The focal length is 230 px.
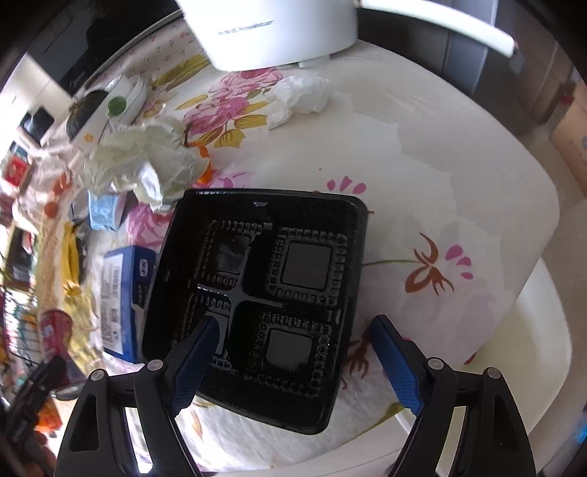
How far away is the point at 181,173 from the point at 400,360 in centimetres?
15.3

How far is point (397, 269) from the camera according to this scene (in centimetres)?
12.2

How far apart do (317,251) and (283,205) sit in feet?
0.107

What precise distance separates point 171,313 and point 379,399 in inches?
5.38

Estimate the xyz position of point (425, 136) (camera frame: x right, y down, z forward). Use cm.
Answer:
(10.8, -8.7, 15.2)

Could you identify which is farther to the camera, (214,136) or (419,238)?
(214,136)

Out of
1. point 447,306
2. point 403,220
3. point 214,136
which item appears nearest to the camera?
point 447,306

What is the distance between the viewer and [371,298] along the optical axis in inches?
4.71

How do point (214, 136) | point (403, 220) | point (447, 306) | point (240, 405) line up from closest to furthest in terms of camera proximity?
point (240, 405) → point (447, 306) → point (403, 220) → point (214, 136)

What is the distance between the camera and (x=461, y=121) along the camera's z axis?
15.1 cm

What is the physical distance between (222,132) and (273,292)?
164mm

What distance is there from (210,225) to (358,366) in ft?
0.417

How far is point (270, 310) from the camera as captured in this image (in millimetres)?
123

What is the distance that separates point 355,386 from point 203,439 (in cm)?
12.0

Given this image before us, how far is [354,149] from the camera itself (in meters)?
0.159

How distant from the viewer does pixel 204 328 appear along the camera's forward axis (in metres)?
0.094

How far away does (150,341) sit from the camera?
108 mm

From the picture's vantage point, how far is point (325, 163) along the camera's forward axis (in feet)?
0.521

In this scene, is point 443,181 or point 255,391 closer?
point 255,391

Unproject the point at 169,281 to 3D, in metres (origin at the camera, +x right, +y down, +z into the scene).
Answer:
(-0.078, 0.025, 0.125)

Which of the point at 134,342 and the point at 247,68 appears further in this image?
the point at 247,68

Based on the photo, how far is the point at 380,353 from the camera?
9.3 centimetres

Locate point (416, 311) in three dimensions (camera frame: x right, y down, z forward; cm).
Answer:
(7.1, 4.0, 11.1)
